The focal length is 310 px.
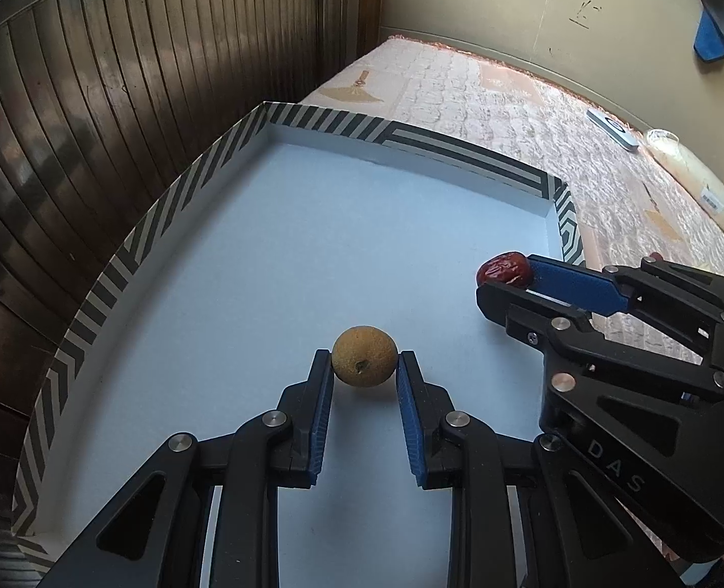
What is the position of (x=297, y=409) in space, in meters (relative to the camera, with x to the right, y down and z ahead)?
(-0.019, 0.034, 0.086)

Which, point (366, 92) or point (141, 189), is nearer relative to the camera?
point (141, 189)

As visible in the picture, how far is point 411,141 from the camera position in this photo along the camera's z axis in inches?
7.50

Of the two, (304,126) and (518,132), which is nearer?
(304,126)

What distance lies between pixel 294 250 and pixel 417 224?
2.91 inches

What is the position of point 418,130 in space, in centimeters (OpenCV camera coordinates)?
(3.7, -10.7, 18.3)

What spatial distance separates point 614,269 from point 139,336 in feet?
0.771

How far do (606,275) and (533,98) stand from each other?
0.390 metres

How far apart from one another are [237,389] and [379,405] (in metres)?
0.064

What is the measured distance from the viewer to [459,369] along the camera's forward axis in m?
0.139

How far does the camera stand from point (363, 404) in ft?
0.423

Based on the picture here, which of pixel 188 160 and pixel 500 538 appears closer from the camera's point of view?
pixel 500 538

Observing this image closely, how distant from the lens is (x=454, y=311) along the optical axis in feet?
0.505

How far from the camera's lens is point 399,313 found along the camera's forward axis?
0.152 m

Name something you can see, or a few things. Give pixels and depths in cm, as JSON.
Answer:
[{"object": "round tan longan", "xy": [364, 364], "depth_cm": 11.1}, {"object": "striped box", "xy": [164, 199], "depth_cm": 13.8}, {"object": "date", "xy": [503, 269], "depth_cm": 13.4}]

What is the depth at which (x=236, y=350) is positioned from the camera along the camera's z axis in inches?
5.38

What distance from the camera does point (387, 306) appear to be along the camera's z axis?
15.3 centimetres

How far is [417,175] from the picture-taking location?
20.6 centimetres
